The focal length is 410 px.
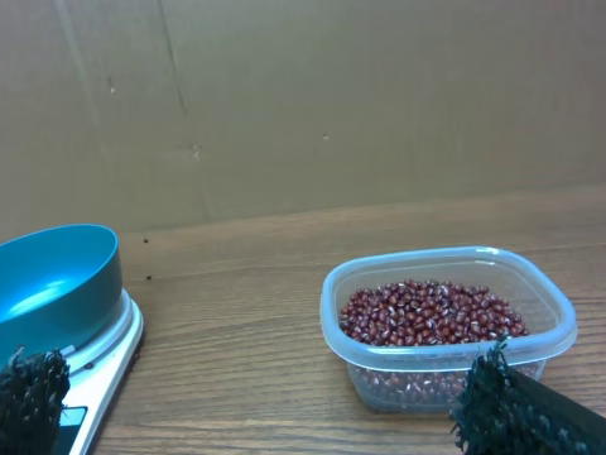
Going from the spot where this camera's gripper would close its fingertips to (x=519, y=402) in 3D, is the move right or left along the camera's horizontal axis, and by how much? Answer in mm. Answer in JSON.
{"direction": "right", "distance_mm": 48}

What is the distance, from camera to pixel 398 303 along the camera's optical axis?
32.8 cm

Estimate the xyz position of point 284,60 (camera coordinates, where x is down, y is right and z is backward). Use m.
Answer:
(-0.223, -0.025, -0.542)

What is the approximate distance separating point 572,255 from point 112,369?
46.8 cm

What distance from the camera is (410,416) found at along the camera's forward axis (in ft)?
0.968

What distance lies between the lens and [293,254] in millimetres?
520

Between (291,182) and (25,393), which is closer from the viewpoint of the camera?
(25,393)

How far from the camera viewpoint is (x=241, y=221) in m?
0.628

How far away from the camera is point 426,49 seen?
0.539 m

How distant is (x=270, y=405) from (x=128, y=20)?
502 millimetres

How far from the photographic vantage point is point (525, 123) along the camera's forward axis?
0.580 metres

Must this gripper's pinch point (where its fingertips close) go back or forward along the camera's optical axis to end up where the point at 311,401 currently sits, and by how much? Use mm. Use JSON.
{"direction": "forward", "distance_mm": 220}

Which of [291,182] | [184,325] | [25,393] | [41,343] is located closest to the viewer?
[25,393]

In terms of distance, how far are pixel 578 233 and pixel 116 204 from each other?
24.71 inches

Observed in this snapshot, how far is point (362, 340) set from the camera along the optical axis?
0.991 feet

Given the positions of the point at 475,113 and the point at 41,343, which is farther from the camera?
the point at 475,113

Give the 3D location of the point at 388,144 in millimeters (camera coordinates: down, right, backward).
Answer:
(-117, 119, -592)

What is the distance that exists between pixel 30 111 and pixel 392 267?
562 millimetres

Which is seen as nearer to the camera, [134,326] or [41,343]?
[41,343]

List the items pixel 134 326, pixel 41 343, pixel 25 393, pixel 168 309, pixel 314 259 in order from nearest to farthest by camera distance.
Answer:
pixel 25 393 → pixel 41 343 → pixel 134 326 → pixel 168 309 → pixel 314 259

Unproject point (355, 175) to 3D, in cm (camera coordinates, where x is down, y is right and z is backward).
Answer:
(-7.7, 7.6, -61.1)

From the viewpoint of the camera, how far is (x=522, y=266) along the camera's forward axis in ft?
1.049

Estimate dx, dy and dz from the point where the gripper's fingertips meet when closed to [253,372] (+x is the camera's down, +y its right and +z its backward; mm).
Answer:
(89, -35, -252)

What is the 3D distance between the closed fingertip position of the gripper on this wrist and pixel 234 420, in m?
0.242

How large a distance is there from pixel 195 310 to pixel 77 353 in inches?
5.12

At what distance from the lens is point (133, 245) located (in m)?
0.599

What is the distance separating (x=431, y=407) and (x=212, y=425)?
15.7 cm
